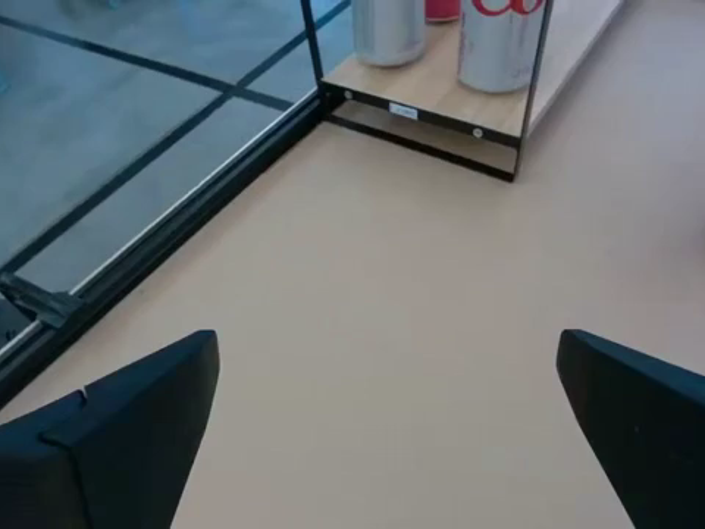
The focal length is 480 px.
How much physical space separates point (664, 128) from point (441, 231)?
0.24 meters

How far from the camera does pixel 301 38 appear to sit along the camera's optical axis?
7.399 ft

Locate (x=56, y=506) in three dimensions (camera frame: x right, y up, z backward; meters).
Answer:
(-0.035, -0.029, -0.055)

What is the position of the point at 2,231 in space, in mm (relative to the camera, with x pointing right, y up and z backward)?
(-1242, 117, -1650)

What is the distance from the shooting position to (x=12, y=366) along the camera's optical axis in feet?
1.07

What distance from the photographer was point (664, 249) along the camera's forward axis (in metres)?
0.35

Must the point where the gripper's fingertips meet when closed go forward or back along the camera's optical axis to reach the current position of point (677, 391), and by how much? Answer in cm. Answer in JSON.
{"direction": "back", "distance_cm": 3.5}

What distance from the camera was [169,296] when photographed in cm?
37.0

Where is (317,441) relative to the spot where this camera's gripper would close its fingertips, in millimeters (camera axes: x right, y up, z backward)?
(-30, -88, -181)

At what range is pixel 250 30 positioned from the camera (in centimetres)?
237.7

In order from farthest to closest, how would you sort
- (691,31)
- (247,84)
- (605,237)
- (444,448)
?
(247,84) > (691,31) > (605,237) > (444,448)

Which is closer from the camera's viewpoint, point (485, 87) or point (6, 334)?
point (6, 334)

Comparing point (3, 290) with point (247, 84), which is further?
point (247, 84)

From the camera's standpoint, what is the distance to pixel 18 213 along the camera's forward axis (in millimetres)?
1704

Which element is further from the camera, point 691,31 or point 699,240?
point 691,31

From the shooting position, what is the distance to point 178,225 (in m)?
0.40

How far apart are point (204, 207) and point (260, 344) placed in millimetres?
144

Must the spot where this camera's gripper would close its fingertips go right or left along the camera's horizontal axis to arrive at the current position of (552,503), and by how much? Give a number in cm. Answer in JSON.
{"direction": "right", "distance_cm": 10.1}

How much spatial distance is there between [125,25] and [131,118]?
0.96m

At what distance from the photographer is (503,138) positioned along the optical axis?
381 millimetres

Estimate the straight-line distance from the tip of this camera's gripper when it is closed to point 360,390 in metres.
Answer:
0.21

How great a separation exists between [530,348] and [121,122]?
2.11 meters

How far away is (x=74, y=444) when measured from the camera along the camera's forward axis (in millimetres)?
58

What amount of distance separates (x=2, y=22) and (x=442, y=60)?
3.48 metres

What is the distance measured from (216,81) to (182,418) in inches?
88.85

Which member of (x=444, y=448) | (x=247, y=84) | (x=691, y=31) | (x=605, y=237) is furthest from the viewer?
(x=247, y=84)

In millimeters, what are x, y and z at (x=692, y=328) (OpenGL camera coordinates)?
(222, -42, -311)
